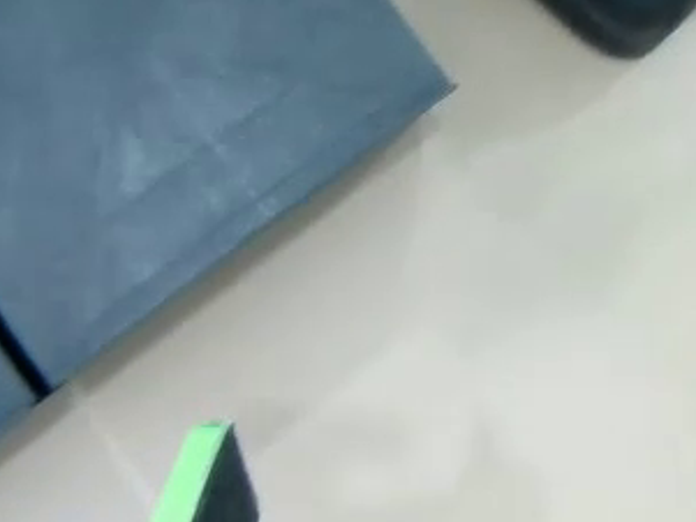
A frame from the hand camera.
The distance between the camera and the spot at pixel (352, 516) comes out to 37.4 cm.
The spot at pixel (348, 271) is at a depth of 40.0 cm.
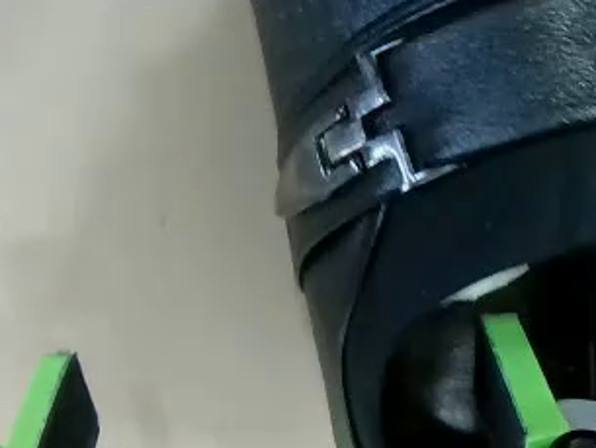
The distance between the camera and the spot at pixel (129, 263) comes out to 19.9 cm.
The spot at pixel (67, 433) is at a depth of 12.5 cm.
